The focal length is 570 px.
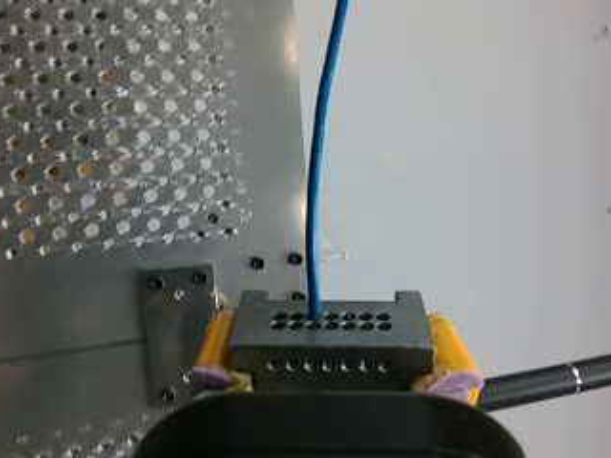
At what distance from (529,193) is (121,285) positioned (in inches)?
41.45

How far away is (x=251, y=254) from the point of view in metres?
0.42

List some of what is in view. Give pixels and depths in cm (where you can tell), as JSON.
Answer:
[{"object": "perforated metal desk", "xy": [62, 115], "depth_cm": 38.6}, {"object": "dark perforated connector block", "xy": [329, 336]}, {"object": "thin blue cable", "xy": [317, 172]}]

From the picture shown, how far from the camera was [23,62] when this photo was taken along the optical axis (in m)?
0.38

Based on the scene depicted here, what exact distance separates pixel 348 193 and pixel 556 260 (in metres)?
0.52

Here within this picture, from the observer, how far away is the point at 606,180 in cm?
129.6

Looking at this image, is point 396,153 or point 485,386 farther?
point 396,153

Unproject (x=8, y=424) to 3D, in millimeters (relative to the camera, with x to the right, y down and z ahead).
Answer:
(-198, 131, 388)

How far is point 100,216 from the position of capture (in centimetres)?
39.6

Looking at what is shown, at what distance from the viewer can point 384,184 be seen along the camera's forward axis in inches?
45.58

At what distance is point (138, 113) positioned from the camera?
39.8 centimetres

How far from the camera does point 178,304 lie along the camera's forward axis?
407 millimetres

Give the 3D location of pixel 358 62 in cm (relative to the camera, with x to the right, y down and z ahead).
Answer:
(10.3, -32.5, 112.8)

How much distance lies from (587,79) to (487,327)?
591mm

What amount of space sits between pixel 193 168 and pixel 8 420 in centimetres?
20.9

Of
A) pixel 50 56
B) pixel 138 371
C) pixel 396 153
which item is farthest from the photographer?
pixel 396 153

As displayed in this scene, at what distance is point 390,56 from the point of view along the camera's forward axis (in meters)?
1.15

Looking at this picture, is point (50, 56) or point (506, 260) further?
point (506, 260)
